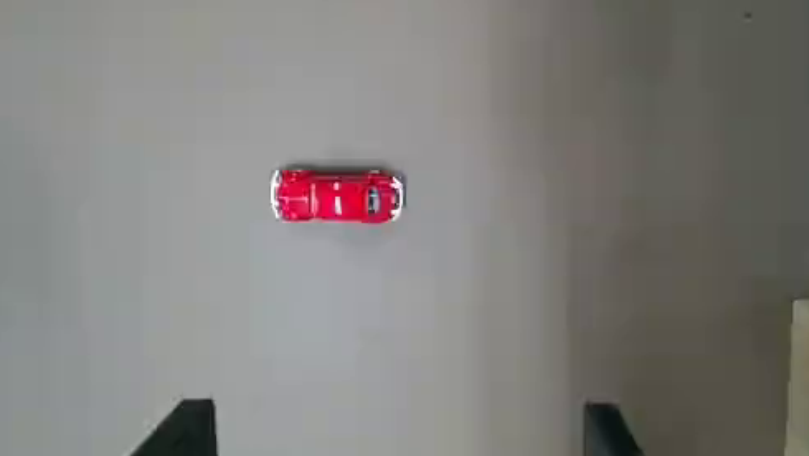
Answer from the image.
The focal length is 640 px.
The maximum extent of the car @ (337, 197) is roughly 118 mm.
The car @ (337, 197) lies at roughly 559 mm from the camera.
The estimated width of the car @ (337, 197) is 48 mm.
